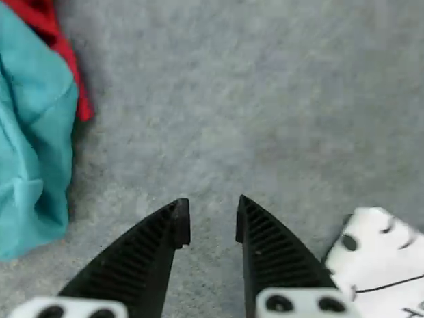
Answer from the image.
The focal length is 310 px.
Which one is farther, camera-wise: the point at 227,24 or the unfolded teal shirt seen at 26,146?
Answer: the point at 227,24
Which one is farther, camera-wise: the point at 12,253 or the point at 139,216?
Answer: the point at 139,216
Camera-to-point at 176,175 range?
Answer: approximately 18.6 centimetres
Give the depth of the point at 340,178 relative to the camera.
Answer: approximately 19.6 centimetres
distance from the point at 309,30 to the point at 340,178?
Answer: approximately 8.9 centimetres
Can you estimate how far the point at 12,253 is from the unfolded teal shirt seen at 26,146?
Answer: approximately 5.8 centimetres
please estimate depth for the point at 309,30
Answer: approximately 17.3 centimetres
Estimate depth: the point at 88,218.
Answer: approximately 18.9 centimetres
